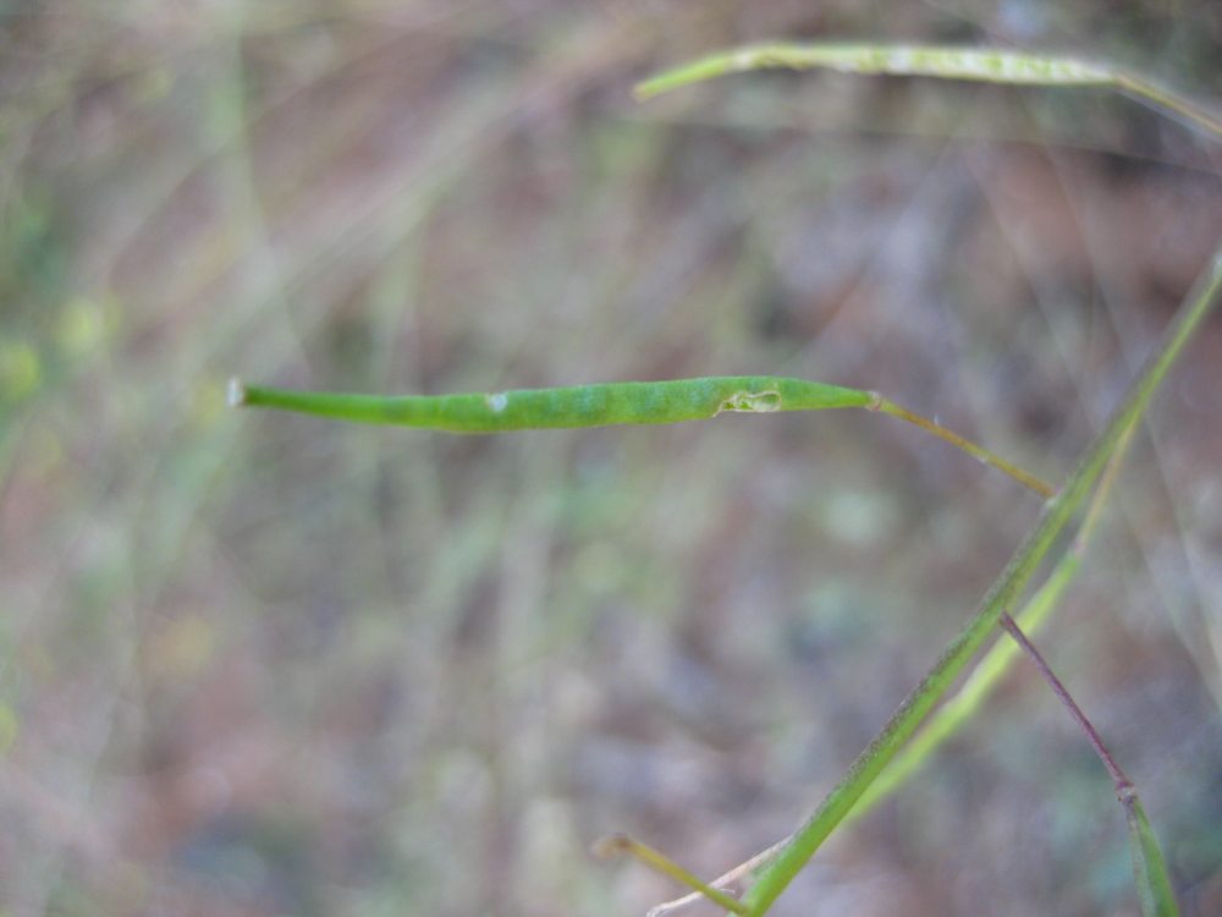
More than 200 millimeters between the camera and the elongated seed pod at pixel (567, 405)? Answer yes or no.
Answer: no
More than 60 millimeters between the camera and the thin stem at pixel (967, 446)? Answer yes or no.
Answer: yes
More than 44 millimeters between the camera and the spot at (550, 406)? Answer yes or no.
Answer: yes
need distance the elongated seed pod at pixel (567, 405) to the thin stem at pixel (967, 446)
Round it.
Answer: about 1 inch
